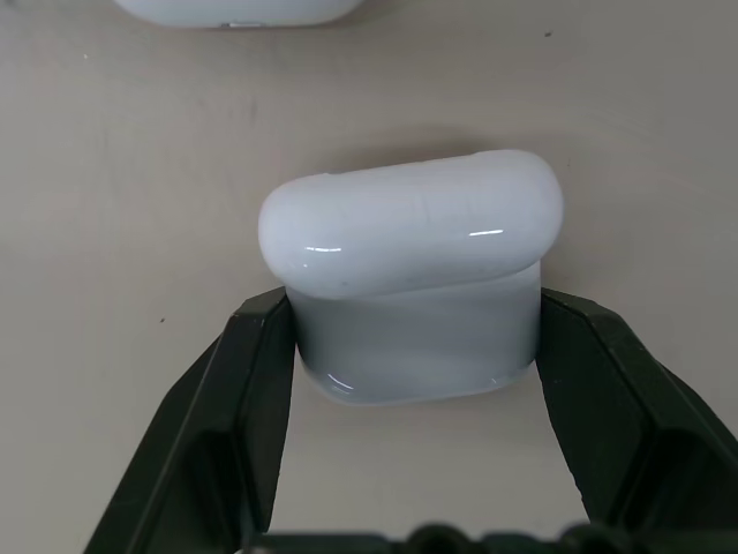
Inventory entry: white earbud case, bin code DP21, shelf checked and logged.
Find the distance between the spot at pixel (255, 184) and the camera. Measure in centimetres.
9.3
Please tell me the depth of the spot at pixel (534, 339) as seen from the camera. Measure in centimetres.
9.0
Measure how far the white case at pixel (413, 287) and the spot at pixel (474, 350) are from each other. Measure in centimetres.
2.0
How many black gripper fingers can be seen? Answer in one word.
Two
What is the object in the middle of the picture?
It is a glossy white case with rounded edges, like an earbud charging case.
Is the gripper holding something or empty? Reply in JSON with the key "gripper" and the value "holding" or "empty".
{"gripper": "holding"}
Please verify whether the lens is less than 5 centimetres from the white case at pixel (413, 287).
No.
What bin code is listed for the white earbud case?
Bin code DP21
